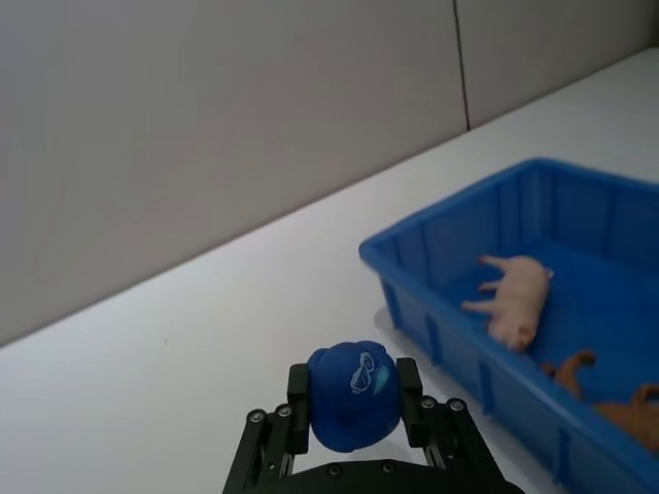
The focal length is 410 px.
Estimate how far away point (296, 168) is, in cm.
50.2
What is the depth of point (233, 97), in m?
0.443
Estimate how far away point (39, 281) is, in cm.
40.7
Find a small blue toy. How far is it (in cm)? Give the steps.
Location: (353, 395)
Opposite edges: (352, 341), (358, 449)
Apparent size = sqrt((358 - 352)^2 + (449 - 341)^2) = 108 px
Physical size ≈ 4.2 cm
Distance from the camera = focal length * physical size / apparent size = 410 * 4.2 / 108 = 15.9 cm
